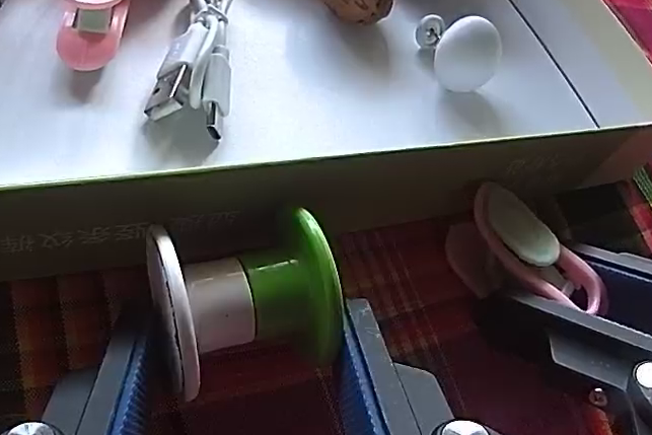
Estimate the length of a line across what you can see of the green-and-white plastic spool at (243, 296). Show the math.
Actual size: about 3.1 cm
Edges: (161, 315), (338, 275)
Size in pixels = sqrt((338 - 161)^2 + (315 - 275)^2) = 181 px
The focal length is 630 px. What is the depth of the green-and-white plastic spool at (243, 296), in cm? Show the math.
Distance from the camera = focal length * actual size / size in pixels = 630 * 3.1 / 181 = 10.8 cm
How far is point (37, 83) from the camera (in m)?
0.16
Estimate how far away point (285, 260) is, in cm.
11.3
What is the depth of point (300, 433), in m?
0.12
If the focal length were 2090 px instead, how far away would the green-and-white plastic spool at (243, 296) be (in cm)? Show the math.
Distance from the camera = focal length * actual size / size in pixels = 2090 * 3.1 / 181 = 35.8 cm
